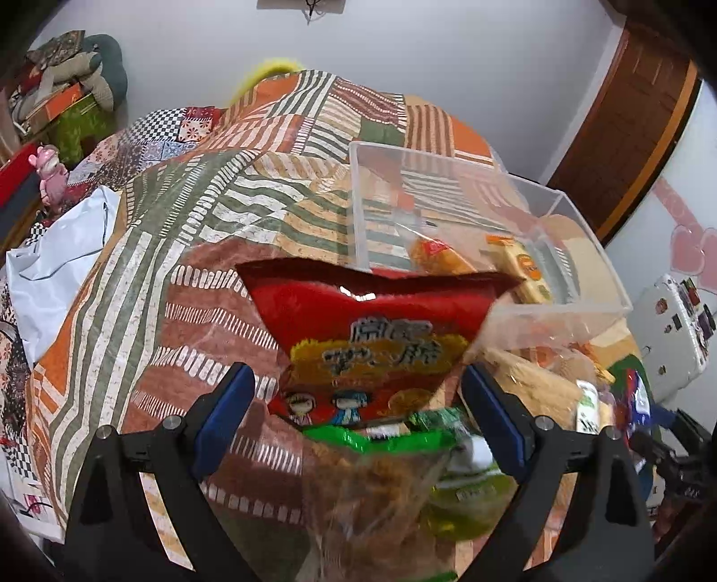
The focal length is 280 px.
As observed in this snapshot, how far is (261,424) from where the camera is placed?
137 mm

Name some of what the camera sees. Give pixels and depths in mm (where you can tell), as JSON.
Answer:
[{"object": "clear plastic bin", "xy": [575, 216]}, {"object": "orange snack pack", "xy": [522, 267], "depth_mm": 224}, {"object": "patchwork quilt", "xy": [179, 224], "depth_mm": 203}, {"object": "red bag", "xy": [372, 340], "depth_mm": 89}, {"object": "green-topped clear bag", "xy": [381, 475]}, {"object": "wooden door", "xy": [628, 117]}]

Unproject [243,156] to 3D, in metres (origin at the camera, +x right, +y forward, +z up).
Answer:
(-0.124, 0.251, 0.141)

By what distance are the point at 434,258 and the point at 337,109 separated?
17.53 inches

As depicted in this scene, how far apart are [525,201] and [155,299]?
0.37 metres

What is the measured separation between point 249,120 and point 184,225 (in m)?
0.36

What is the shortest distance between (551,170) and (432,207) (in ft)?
7.60

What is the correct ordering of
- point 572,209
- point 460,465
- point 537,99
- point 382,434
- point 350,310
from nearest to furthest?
point 350,310, point 460,465, point 382,434, point 572,209, point 537,99

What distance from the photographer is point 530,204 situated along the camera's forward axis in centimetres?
25.9

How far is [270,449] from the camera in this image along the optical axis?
12.9 cm

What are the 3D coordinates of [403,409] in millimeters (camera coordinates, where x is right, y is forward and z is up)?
(23, 133, -63)

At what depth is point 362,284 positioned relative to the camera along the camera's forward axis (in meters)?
0.08

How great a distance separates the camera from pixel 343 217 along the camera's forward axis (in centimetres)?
25.6

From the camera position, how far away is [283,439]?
0.14m

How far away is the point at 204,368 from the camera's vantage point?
0.490 feet

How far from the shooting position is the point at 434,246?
0.18 m

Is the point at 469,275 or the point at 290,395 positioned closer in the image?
the point at 469,275
